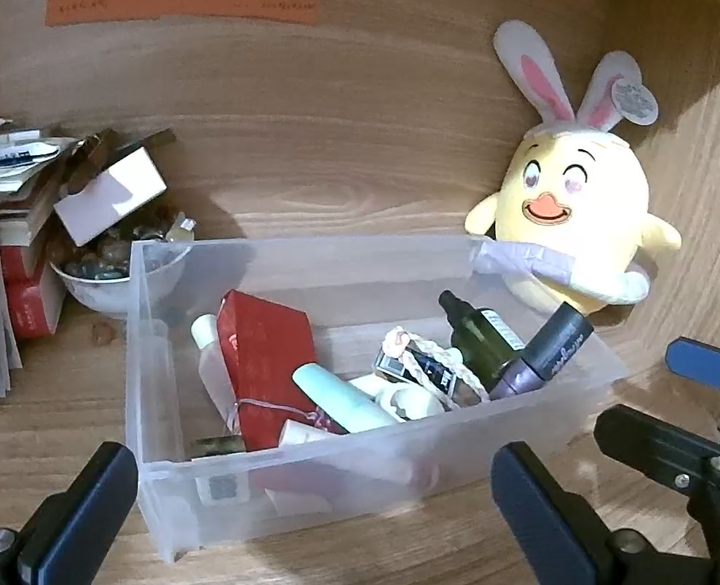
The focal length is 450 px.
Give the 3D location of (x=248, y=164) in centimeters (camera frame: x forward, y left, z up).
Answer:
(35.5, 9.1, 10.8)

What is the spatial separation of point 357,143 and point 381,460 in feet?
0.946

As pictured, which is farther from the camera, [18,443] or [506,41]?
[506,41]

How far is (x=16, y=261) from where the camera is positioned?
0.213 m

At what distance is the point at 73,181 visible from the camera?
223 mm

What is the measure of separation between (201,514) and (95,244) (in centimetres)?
20.4

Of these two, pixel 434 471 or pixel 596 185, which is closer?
pixel 434 471

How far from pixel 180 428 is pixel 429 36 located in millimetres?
364

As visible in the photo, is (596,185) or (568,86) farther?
(568,86)

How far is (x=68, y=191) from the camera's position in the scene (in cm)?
22.1

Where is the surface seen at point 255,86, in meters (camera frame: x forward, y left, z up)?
(0.321, 0.079, 0.164)

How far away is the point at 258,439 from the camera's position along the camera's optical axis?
201 mm

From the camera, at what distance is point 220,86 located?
0.310 metres

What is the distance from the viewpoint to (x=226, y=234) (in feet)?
1.245

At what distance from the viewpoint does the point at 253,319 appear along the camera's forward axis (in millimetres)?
259

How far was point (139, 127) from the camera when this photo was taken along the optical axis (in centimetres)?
30.1

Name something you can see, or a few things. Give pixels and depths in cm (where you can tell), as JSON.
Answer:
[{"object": "dark green bottle", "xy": [482, 332], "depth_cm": 29.9}, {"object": "mint tube", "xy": [336, 402], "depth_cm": 22.6}, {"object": "clear plastic bin", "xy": [170, 361]}, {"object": "purple-black tube", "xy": [544, 351], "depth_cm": 24.6}, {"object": "red box", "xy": [268, 354], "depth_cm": 24.7}]

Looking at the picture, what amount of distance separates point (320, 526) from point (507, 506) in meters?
0.137
